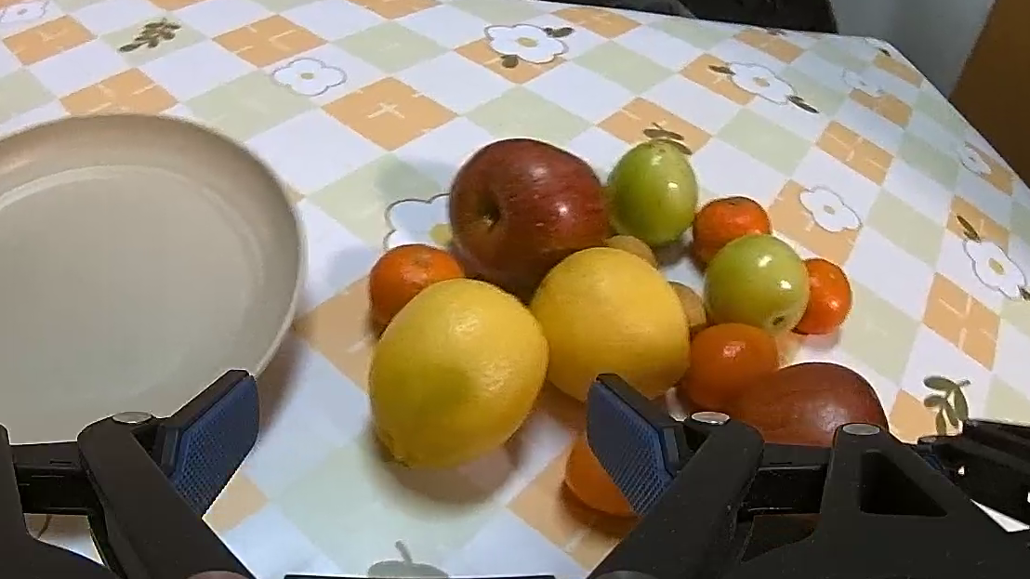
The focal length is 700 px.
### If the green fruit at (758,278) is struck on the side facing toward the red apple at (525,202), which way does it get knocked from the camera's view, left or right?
right

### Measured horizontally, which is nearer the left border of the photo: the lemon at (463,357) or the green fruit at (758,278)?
the lemon

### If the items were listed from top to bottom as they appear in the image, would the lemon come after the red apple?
yes

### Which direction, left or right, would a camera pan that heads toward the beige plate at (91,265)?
left

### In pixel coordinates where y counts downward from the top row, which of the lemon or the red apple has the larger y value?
the lemon

